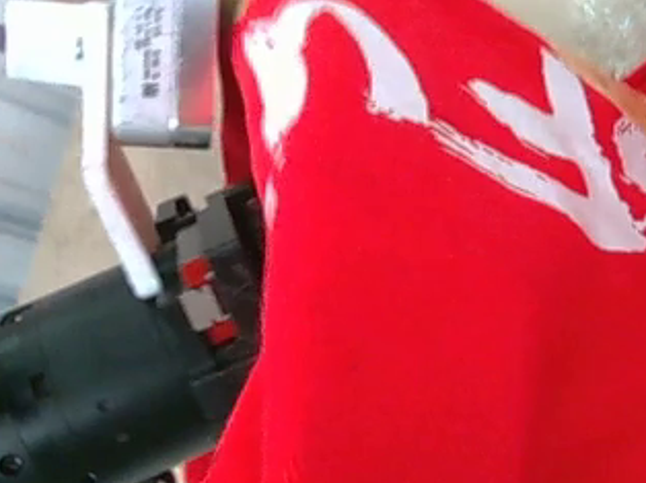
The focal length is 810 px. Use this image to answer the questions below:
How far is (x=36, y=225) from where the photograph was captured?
0.781m

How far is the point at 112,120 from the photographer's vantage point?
187 millimetres

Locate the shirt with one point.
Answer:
[554,461]

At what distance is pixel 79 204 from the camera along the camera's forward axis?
0.675 meters

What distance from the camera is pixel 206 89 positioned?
187mm

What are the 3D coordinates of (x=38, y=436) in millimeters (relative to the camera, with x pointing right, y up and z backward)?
(-68, -47, -195)

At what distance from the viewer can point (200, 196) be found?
546mm

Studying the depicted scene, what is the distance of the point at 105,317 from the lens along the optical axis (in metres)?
0.201

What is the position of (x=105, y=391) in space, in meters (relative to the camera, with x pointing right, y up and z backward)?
(-0.052, -0.036, -0.196)

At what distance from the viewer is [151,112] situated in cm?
18.7

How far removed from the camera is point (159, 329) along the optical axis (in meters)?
0.196
